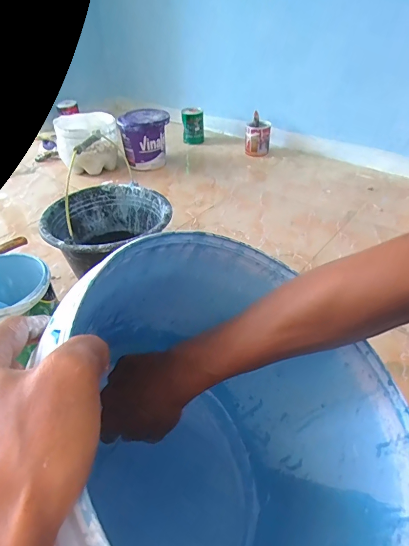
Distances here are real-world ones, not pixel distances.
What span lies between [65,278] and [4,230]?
35.5cm

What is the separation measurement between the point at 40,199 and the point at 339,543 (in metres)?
1.27

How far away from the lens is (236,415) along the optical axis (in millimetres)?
472

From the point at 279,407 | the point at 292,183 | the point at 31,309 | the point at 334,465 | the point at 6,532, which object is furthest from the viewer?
the point at 292,183

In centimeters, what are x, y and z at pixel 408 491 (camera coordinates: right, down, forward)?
(16.4, 17.6, 29.1)

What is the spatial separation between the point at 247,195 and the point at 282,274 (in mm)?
913

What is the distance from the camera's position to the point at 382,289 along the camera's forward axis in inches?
10.43

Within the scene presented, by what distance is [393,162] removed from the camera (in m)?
1.40

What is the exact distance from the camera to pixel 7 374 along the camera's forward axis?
0.16 meters

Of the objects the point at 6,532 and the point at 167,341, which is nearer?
the point at 6,532

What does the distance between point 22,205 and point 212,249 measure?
1120 millimetres

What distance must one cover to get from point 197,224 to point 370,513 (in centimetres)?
92.3

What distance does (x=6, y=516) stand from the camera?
12.7 centimetres

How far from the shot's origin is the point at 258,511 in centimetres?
41.9

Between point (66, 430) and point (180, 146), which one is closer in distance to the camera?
point (66, 430)

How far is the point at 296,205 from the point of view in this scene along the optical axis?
119.3cm

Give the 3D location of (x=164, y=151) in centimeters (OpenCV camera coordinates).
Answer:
(-16.4, -49.5, 147.3)

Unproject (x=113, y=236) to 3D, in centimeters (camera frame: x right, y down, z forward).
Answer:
(-25.4, -10.2, 101.3)

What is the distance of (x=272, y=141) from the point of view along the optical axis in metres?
1.61

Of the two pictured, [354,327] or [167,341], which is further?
[167,341]

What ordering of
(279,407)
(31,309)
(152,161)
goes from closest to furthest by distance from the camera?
(279,407) → (31,309) → (152,161)

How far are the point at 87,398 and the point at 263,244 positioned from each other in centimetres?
93.9

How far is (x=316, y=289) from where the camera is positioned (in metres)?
0.29
